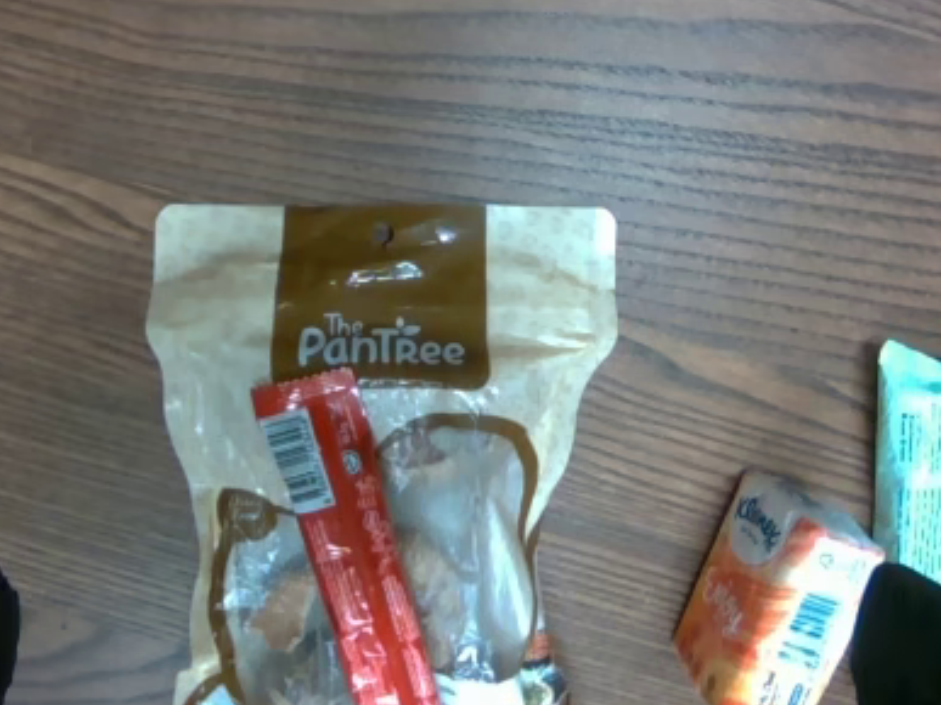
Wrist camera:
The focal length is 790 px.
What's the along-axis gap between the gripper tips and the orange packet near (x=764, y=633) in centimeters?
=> 10.7 centimeters
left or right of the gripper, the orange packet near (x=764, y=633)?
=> Right
